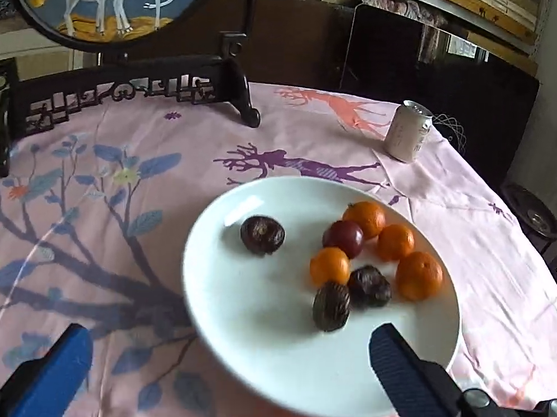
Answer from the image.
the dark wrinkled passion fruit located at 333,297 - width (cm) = 3
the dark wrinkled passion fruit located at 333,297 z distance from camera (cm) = 25
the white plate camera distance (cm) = 27
